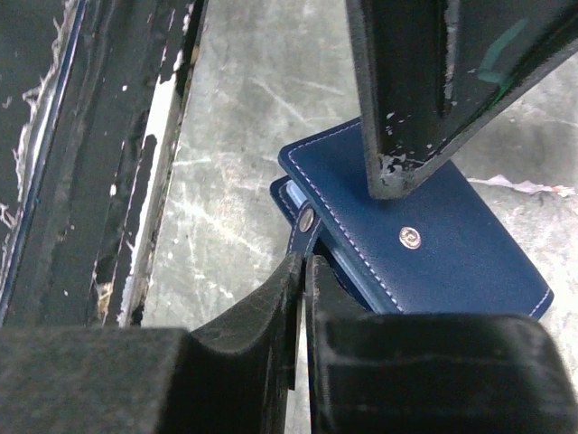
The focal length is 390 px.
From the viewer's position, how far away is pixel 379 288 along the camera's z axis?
13.3 cm

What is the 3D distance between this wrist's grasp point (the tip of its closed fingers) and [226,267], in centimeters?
5.3

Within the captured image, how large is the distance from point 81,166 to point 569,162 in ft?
0.777

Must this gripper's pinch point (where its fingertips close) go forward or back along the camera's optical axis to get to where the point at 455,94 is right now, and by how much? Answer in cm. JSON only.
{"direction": "back", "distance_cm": 4.4}

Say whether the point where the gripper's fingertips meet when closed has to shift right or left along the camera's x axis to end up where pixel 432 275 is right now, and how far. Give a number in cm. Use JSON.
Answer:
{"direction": "right", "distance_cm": 4.5}

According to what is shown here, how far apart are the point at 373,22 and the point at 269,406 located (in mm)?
88

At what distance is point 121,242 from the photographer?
0.196 metres

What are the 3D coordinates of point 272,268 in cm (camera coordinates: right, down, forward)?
(-0.7, 2.4, 18.4)

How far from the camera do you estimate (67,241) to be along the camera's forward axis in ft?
0.654

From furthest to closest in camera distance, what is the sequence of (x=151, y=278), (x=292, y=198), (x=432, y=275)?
(x=151, y=278) > (x=292, y=198) > (x=432, y=275)

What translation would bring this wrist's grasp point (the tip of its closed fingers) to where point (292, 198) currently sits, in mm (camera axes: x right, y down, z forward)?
(-5, -26, 22)

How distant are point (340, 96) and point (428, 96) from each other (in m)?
0.091

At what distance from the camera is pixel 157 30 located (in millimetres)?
213

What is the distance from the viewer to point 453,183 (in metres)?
0.157

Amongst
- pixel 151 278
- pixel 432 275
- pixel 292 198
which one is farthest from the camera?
pixel 151 278

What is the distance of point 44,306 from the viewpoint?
0.195 metres

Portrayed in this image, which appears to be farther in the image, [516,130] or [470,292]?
[516,130]

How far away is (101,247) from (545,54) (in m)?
0.195

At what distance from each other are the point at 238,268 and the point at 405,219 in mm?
82

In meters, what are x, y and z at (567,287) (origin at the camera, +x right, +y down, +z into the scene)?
(0.123, 0.031, 0.163)

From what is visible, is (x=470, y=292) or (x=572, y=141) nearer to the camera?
(x=470, y=292)

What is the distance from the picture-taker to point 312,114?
0.194 meters

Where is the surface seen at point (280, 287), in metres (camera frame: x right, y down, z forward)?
(-0.002, 0.020, 0.112)

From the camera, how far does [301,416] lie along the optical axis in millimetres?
171

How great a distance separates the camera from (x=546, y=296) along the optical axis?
145 mm

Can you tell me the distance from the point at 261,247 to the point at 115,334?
151 millimetres

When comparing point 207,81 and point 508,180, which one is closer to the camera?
point 508,180
